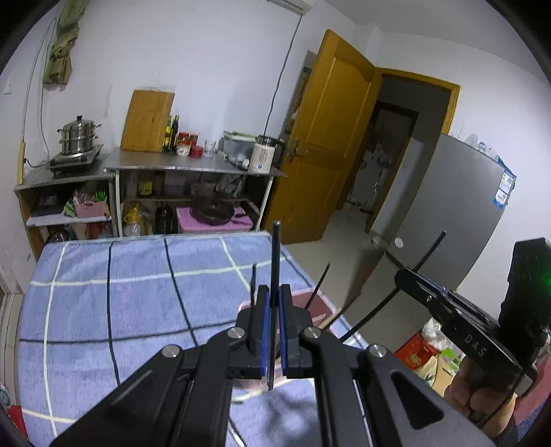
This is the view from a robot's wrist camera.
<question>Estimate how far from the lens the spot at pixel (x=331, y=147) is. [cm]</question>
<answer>164.1 centimeters</answer>
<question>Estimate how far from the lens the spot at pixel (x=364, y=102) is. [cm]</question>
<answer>151.1 centimeters</answer>
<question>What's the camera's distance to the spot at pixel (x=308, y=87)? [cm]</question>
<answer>121.8 centimeters</answer>
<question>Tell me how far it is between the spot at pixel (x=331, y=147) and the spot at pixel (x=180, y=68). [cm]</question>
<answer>135.7 centimeters</answer>
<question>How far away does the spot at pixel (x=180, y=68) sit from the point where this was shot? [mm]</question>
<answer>1021 millimeters</answer>
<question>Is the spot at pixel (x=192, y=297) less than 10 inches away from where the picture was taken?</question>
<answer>Nope</answer>
